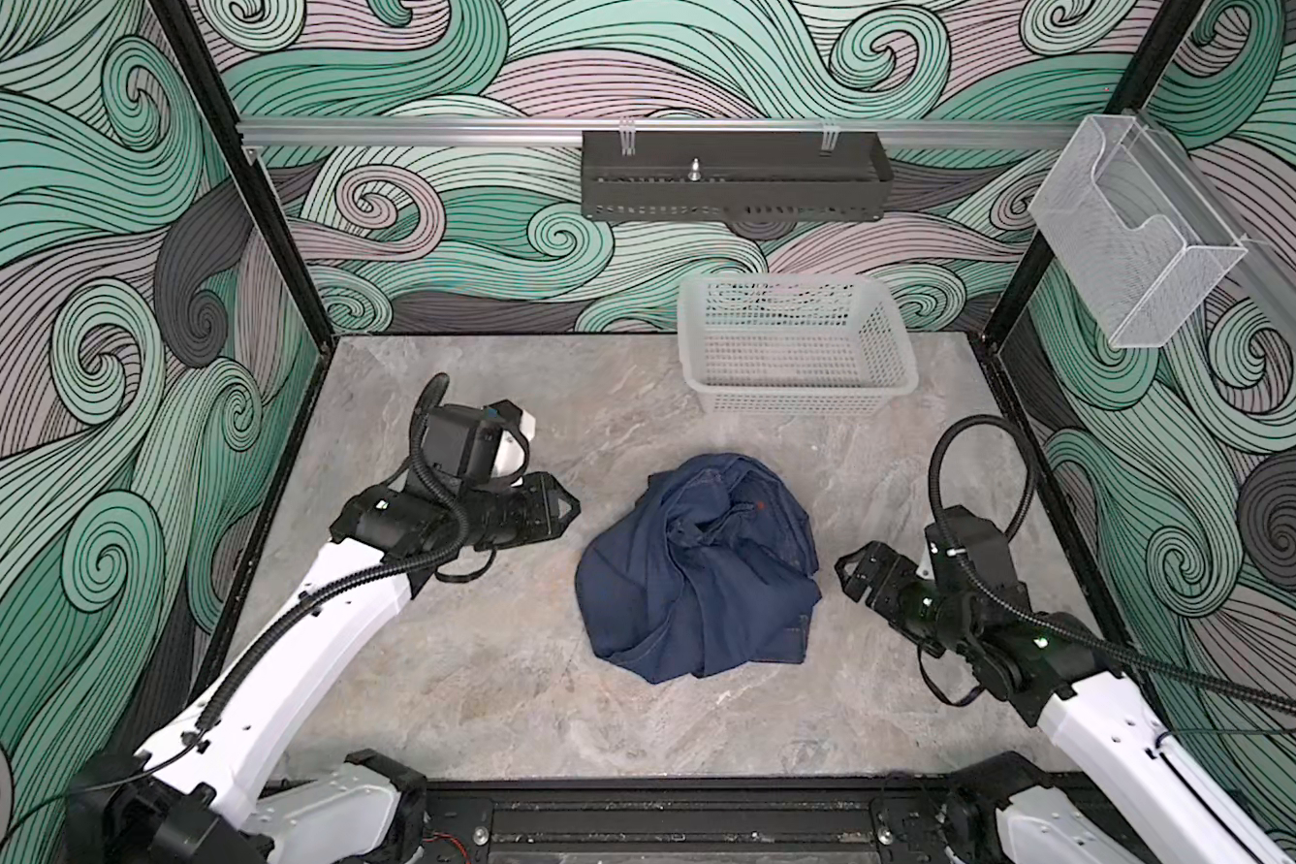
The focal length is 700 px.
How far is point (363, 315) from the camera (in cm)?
125.8
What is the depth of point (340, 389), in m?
1.171
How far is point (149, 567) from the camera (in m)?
0.833
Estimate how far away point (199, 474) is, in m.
0.930
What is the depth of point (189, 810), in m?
0.383
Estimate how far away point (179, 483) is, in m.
0.891
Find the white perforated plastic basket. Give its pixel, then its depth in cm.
(751, 342), 123.9 cm
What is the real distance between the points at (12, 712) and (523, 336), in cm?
82.4
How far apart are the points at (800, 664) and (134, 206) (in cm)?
94.9
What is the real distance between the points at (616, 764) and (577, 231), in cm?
76.9
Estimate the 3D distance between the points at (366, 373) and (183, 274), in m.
0.342
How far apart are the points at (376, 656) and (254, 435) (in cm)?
40.8
